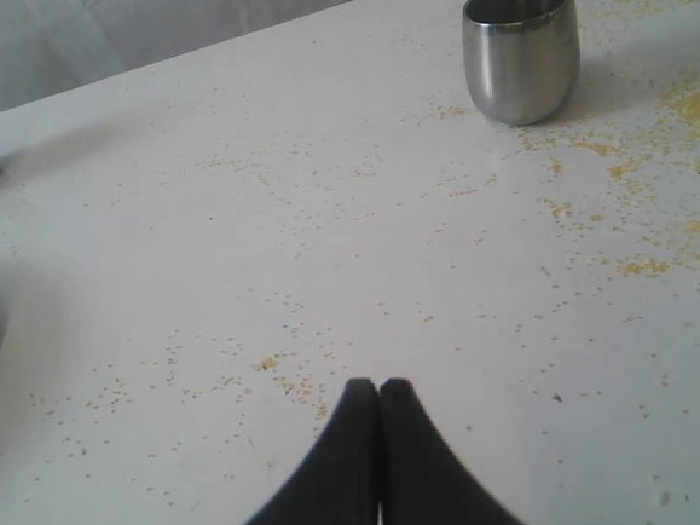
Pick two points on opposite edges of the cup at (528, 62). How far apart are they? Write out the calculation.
Real size ≈ 7.2 cm
Edges: (464, 62), (579, 62)
Size in the image = 579 − 464 = 115 px
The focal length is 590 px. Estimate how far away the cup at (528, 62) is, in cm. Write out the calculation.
Distance = focal length × real size / size in the image = 590 × 7.2 / 115 = 36.9 cm
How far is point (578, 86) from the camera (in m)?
0.42
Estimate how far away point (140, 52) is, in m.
0.75
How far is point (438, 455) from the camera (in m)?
0.09
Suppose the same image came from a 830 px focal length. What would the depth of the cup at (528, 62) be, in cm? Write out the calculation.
Distance = focal length × real size / size in the image = 830 × 7.2 / 115 = 52.0 cm
